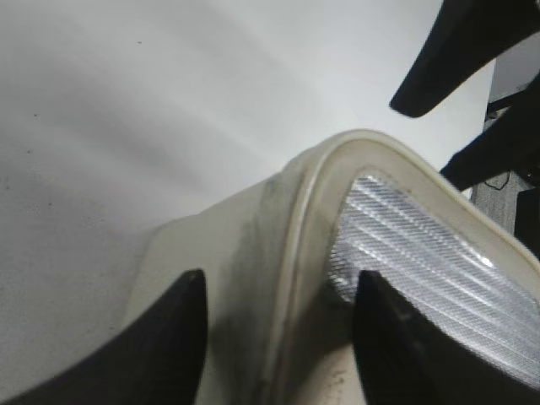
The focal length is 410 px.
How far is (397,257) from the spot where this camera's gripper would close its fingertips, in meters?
0.04

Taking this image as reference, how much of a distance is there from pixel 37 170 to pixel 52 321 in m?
0.08

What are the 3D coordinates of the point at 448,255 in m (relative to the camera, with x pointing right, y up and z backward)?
(0.061, -0.023, -0.142)

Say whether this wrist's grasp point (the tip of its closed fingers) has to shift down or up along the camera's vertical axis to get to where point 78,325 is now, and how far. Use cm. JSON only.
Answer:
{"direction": "down", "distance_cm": 3.8}

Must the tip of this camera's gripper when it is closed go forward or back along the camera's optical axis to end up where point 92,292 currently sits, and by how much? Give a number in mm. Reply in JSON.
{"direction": "forward", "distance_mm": 101}

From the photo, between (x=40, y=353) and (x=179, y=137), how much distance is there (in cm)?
13.8

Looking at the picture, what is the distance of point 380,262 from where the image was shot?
0.404 ft

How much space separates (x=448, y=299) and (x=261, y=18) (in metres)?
0.25

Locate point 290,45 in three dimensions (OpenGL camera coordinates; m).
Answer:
(0.016, 0.111, -0.324)

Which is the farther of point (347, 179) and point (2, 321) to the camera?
point (2, 321)

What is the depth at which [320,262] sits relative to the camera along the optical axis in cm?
11.0

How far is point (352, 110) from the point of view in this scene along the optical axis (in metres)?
0.35

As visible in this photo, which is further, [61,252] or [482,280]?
[61,252]

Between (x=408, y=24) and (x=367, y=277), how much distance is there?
1.199 ft

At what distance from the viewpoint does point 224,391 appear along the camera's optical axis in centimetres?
10.9

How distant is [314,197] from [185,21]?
0.21 meters

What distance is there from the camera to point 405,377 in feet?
0.26

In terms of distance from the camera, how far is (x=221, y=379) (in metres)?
0.11

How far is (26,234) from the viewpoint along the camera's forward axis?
21.0 cm

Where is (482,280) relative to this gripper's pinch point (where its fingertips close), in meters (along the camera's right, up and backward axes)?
(0.075, -0.002, -0.032)

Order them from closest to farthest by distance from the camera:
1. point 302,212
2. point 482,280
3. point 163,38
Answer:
point 302,212 < point 482,280 < point 163,38

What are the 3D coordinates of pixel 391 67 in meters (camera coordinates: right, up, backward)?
(0.112, 0.112, -0.383)

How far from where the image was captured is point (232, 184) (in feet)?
0.91

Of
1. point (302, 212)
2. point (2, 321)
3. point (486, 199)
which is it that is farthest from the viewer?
point (486, 199)

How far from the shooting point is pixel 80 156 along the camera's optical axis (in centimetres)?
23.0

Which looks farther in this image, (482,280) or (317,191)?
(482,280)

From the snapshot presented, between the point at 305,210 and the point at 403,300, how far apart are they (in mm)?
32
